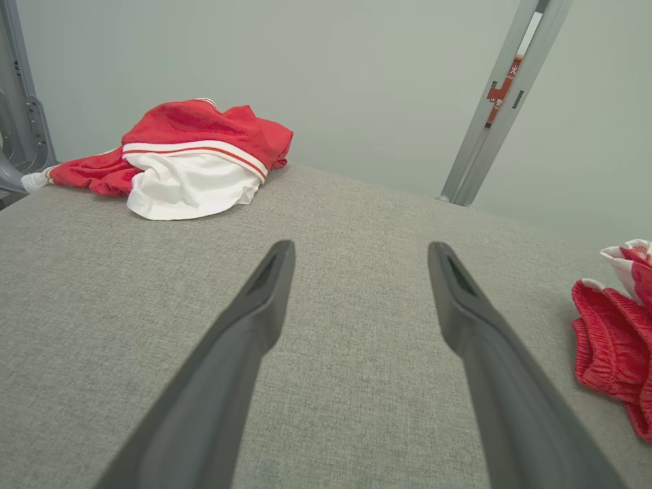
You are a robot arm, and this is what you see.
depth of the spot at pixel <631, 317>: 21.4cm
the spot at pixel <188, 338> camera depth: 21.8cm
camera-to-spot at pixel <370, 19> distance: 58.7cm
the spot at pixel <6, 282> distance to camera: 23.4cm
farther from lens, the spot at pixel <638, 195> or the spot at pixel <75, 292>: The spot at pixel <638, 195>
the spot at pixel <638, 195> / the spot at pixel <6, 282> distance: 101.9cm
